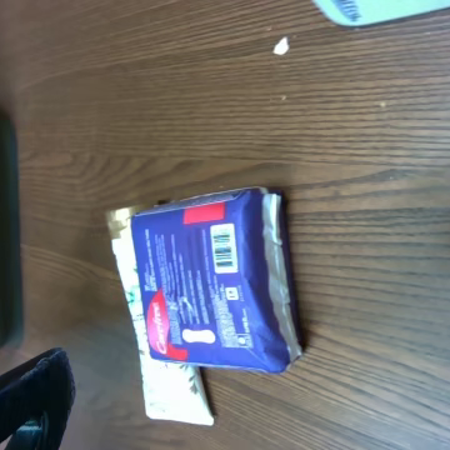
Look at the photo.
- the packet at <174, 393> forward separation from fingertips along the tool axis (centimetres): 19.8
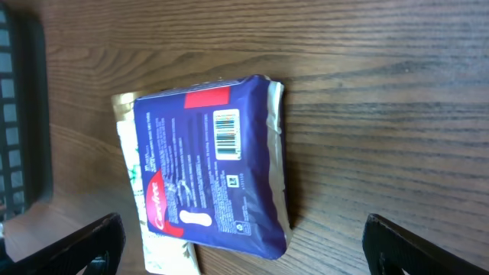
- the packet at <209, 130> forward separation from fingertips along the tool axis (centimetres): 8.2
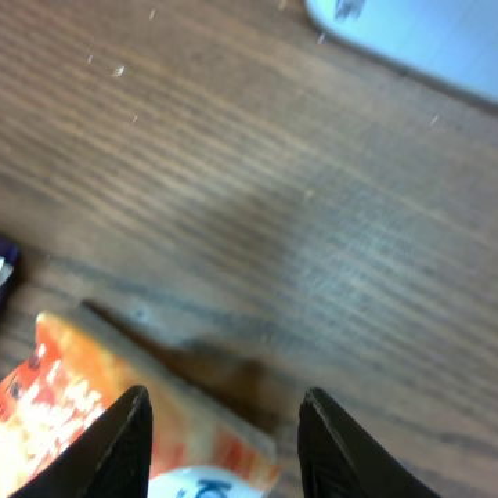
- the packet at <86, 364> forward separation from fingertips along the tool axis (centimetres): 1.9
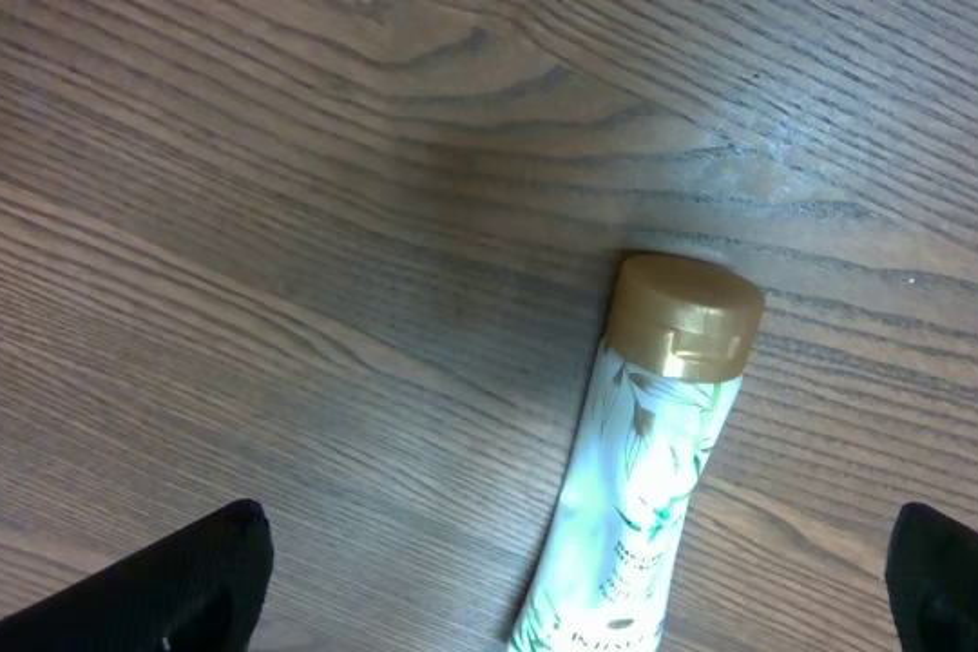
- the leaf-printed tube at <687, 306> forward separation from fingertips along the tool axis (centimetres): 8.6
